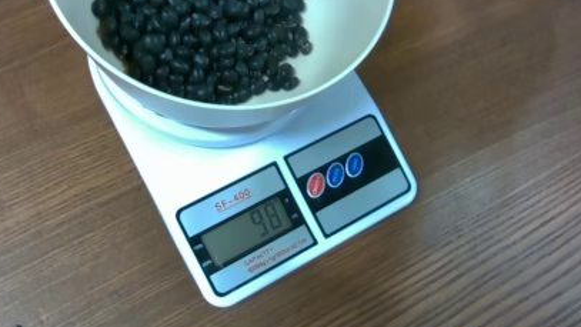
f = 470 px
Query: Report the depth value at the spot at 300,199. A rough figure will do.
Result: approx. 28cm
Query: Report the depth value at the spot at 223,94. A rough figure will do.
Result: approx. 26cm
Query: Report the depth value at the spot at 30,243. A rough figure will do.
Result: approx. 25cm
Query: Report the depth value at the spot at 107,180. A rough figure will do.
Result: approx. 28cm
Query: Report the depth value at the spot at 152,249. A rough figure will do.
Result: approx. 27cm
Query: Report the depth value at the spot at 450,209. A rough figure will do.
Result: approx. 32cm
